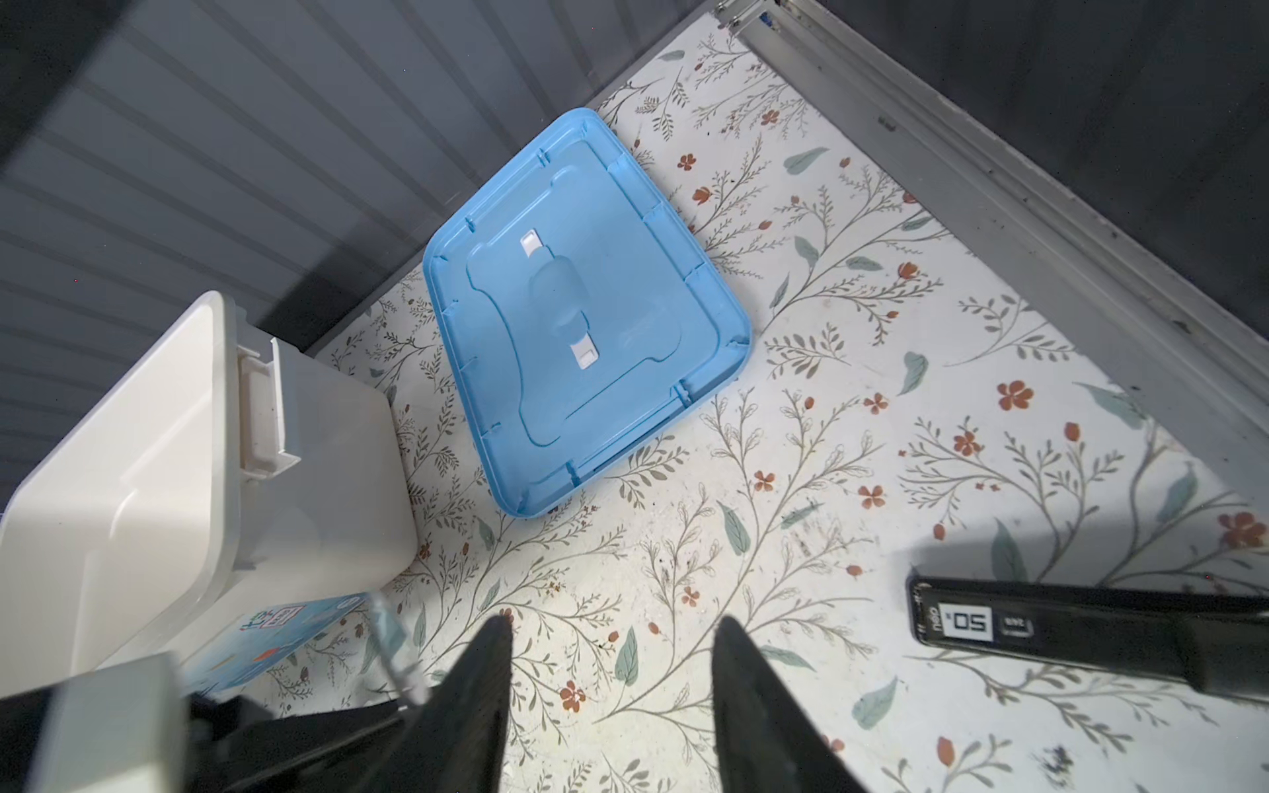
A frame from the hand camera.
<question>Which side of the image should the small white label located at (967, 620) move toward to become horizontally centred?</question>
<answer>Left</answer>
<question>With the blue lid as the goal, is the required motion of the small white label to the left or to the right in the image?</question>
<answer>Left</answer>
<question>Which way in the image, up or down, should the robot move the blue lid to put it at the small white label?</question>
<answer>Down</answer>
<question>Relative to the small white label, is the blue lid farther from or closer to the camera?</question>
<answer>Farther</answer>
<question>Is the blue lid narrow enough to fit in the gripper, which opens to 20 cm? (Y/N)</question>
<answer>N</answer>
